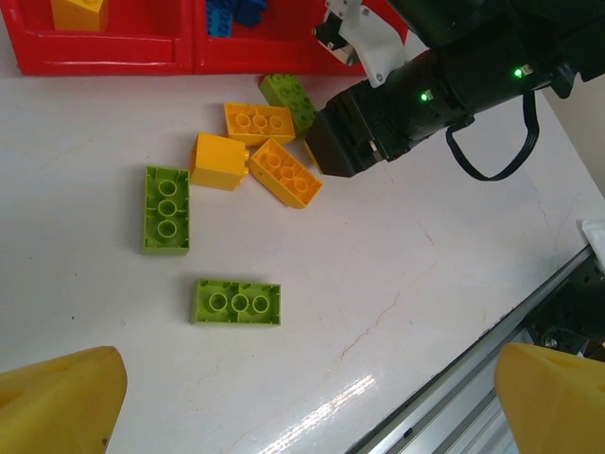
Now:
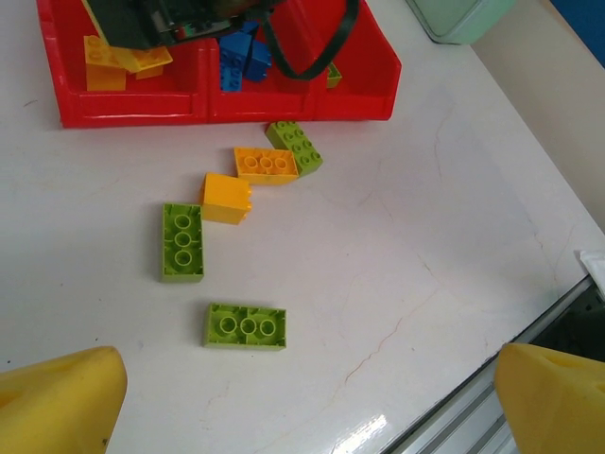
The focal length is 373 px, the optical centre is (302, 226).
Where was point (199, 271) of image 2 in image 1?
[185, 244]
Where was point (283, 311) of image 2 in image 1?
[277, 286]
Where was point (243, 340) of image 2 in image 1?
[234, 318]
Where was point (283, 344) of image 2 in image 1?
[277, 322]
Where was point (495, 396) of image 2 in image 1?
[490, 369]
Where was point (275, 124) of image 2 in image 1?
[270, 77]
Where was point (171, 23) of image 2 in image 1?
moved
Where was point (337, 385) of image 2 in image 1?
[332, 361]
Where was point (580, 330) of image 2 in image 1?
[578, 302]
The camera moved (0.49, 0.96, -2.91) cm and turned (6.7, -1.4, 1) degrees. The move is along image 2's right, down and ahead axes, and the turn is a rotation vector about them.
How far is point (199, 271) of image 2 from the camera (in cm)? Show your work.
In image 1: (185, 244)
Lens distortion: small
Without the rotation = (185, 244) rotated by (-6.7, 1.4, -1) degrees = (194, 290)
Shift in y = 290 - 271 = 19 px
Pixels from centre = 290 - 226 = 64 px
Depth = (focal length * move down - pixels from centre * move ahead) / shift = (373 * 0.96 - 64 * (-2.91)) / 19 = (358.08 - (-186.24)) / 19 = 544.32 / 19 = 28.6 cm
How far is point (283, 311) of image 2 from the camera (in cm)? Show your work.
In image 1: (277, 286)
Lens distortion: small
Without the rotation = (277, 286) rotated by (-6.7, 1.4, -1) degrees = (287, 332)
Shift in y = 332 - 311 = 21 px
Pixels from centre = 332 - 226 = 106 px
Depth = (focal length * move down - pixels from centre * move ahead) / shift = (373 * 0.96 - 106 * (-2.91)) / 21 = (358.08 - (-308.46)) / 21 = 666.54 / 21 = 31.7 cm
